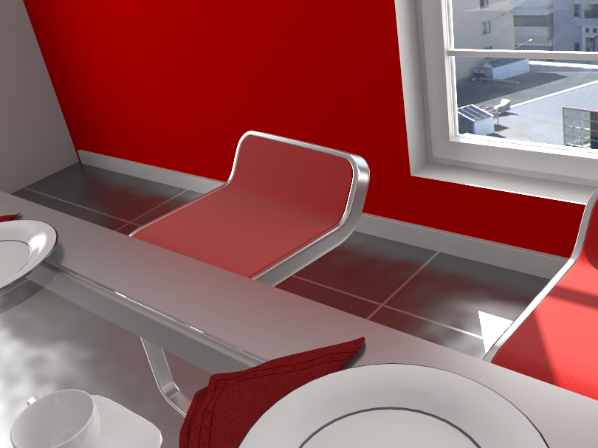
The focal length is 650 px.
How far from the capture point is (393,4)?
2.19m

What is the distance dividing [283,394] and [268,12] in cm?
225

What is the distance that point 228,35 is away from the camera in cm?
276

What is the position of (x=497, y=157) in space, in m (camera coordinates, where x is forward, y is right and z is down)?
(2.33, 0.70, -0.23)

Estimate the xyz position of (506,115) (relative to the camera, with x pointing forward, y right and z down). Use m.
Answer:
(2.26, 0.70, -0.37)

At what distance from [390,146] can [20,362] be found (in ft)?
6.55

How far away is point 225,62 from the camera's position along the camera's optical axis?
285 cm

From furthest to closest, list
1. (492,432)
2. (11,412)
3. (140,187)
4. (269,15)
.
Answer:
(140,187), (269,15), (11,412), (492,432)

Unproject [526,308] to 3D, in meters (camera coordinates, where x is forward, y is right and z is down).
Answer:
(0.99, 0.34, 0.13)

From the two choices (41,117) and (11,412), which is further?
(41,117)

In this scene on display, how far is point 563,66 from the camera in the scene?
2.06 metres

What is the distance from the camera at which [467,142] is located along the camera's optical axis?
2.39 m

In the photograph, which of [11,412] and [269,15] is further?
[269,15]

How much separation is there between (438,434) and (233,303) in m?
0.26

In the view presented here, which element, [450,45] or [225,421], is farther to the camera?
[450,45]

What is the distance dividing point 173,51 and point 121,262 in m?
2.45

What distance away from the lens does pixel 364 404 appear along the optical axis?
19.8 inches

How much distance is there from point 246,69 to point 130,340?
7.51 ft

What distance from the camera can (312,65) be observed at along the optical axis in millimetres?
2538

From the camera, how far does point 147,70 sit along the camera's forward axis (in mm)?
3247

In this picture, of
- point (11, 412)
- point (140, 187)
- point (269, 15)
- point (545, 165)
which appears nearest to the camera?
point (11, 412)

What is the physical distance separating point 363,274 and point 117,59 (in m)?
1.81

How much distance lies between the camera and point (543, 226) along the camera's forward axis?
2.22 metres
